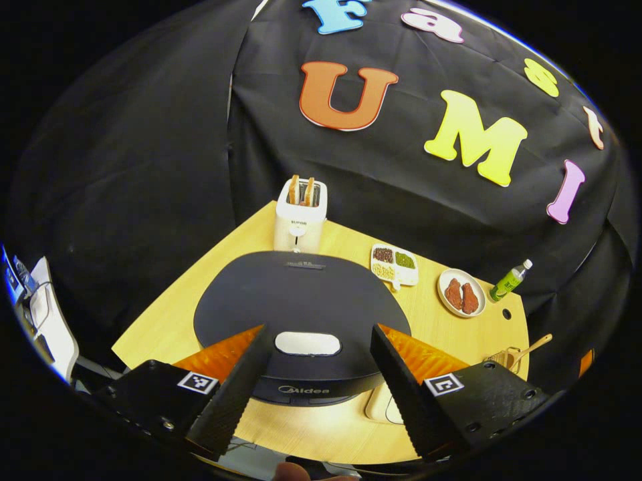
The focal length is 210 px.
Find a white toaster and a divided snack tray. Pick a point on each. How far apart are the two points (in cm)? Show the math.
White toaster: at (299, 214), depth ≈ 45.6 cm
Divided snack tray: at (394, 262), depth ≈ 60.5 cm
Gap across the image ≈ 29.1 cm
Depth gap = 60.5 − 45.6 = 14.9 cm
Distance = √(gap across the image² + depth gap²) = √(29.1² + 14.9²) = 32.7 cm
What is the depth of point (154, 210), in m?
0.60
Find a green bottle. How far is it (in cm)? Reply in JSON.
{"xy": [507, 280], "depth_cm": 48.1}
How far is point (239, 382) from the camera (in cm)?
7.8
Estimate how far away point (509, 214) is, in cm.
54.9
